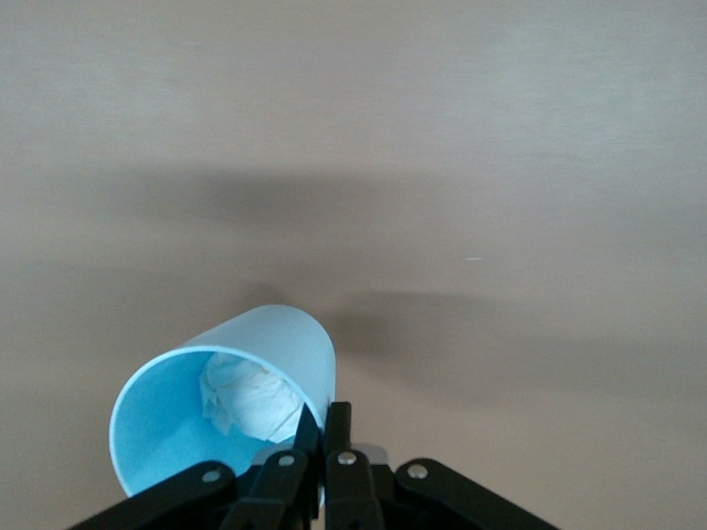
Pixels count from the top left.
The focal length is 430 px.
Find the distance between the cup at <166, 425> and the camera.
16.5 centimetres
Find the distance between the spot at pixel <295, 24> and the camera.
22.5 centimetres
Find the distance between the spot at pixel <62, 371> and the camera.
30.5 centimetres
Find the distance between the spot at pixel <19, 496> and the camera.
34.3 centimetres
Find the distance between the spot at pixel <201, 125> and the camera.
24.5 centimetres
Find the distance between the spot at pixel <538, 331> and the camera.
25.4 centimetres
